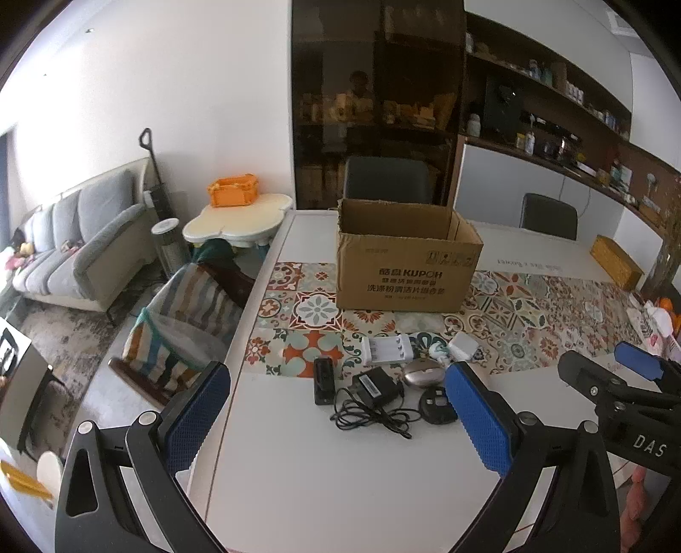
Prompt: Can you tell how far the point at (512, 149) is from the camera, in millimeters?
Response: I'd say 1037 mm.

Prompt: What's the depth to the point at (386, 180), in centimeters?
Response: Around 103.2 cm.

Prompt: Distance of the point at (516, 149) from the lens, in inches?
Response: The camera is 44.7 in from the point at (516, 149).

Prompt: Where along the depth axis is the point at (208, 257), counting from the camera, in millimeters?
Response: Approximately 506 mm.

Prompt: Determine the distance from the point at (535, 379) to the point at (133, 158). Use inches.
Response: Just about 100.9 in.

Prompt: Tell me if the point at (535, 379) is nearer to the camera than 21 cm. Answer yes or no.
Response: No

